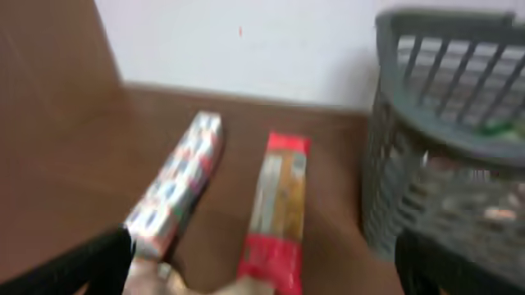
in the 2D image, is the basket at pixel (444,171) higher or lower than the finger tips higher
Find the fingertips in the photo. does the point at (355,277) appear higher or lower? lower
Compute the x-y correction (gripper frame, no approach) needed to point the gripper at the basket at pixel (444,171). 15.0 cm to the right; 4.2 cm down
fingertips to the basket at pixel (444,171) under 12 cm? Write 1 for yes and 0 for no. 0
